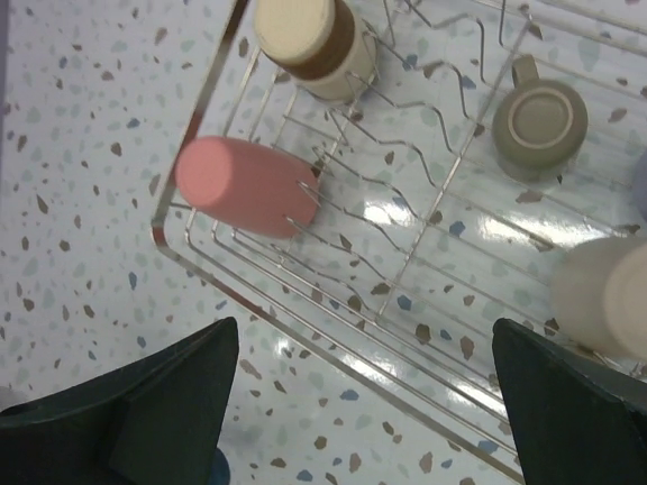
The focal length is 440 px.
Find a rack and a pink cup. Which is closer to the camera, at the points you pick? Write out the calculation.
Rack: pixel (425, 246), depth ≈ 39.9 cm
Pink cup: pixel (240, 182), depth ≈ 31.5 cm
Depths: 31.5 < 39.9
Closer: pink cup
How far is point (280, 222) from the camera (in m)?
0.367
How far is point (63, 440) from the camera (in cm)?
6.7
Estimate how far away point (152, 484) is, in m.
0.093
